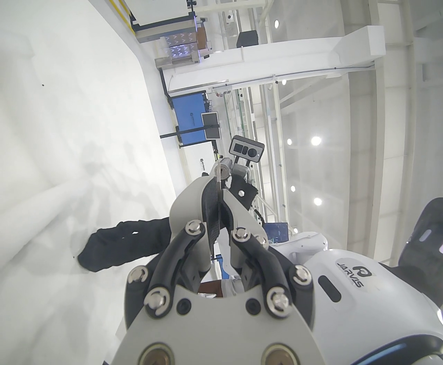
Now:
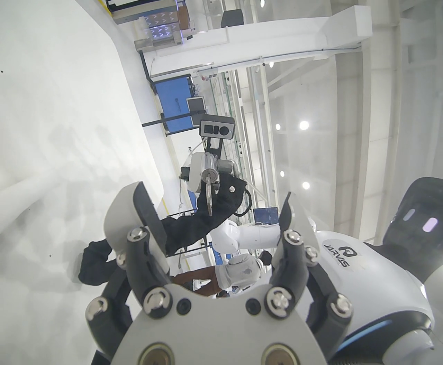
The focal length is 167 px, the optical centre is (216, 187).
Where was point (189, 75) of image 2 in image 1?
[204, 91]
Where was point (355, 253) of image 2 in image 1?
[369, 274]
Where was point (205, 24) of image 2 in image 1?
[221, 44]
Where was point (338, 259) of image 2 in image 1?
[352, 279]
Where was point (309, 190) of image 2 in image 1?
[321, 206]
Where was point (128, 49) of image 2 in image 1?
[149, 66]
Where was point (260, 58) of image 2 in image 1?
[273, 77]
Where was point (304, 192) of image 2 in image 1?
[315, 208]
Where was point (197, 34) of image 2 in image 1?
[213, 54]
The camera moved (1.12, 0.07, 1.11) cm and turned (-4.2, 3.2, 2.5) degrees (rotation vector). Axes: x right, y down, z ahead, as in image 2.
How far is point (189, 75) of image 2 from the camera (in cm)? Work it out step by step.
In image 1: (204, 91)
Lens distortion: small
Without the rotation = (204, 91) rotated by (4.2, -3.2, -2.5) degrees = (189, 74)
Shift in y = 74 − 75 = -1 px, too small to triangulate
Depth by eye ≈ 389.7 cm
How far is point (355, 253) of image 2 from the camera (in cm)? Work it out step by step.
In image 1: (369, 274)
Lens distortion: too large to triangulate
Depth by eye ≈ 34.1 cm
